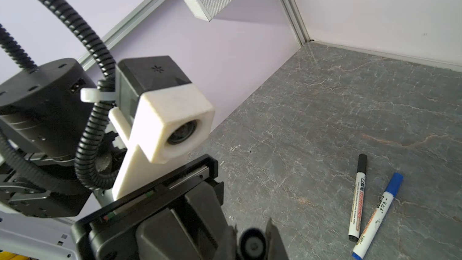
1. Please say which way the black-capped pen at (357, 198) must be moved horizontally for it to be centred in this photo.
left
2. From the camera's view, is the blue-capped pen at (377, 217) to the left of my hand? Answer yes or no.
No
3. Quick one: in the image, is the black cap at (252, 246) right of the blue-capped pen at (377, 217) or left of it?
left
